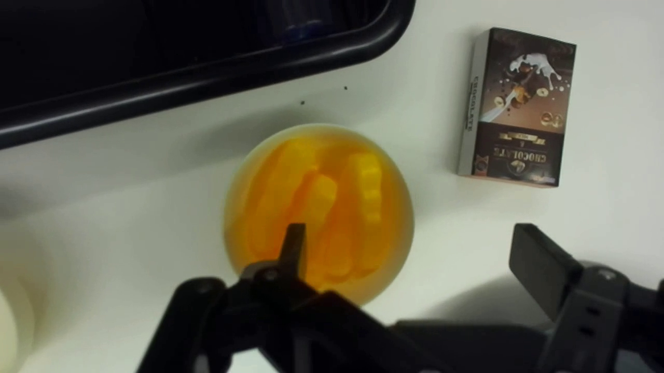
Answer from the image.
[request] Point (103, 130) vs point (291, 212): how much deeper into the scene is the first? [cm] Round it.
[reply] roughly 3cm
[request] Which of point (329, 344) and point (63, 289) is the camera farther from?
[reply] point (63, 289)
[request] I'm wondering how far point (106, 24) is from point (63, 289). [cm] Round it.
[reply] roughly 13cm
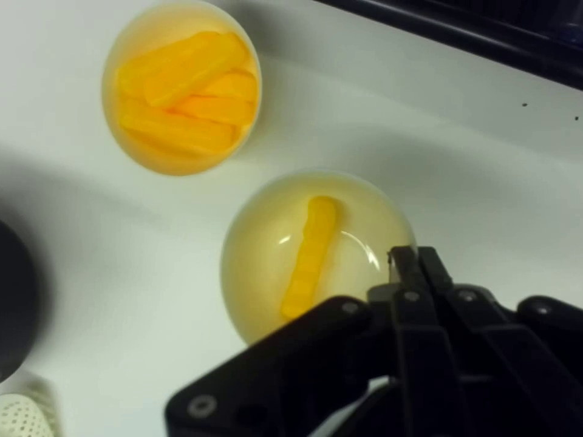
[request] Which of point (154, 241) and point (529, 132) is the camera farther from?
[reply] point (154, 241)
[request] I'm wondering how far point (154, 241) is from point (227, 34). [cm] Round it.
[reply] roughly 12cm
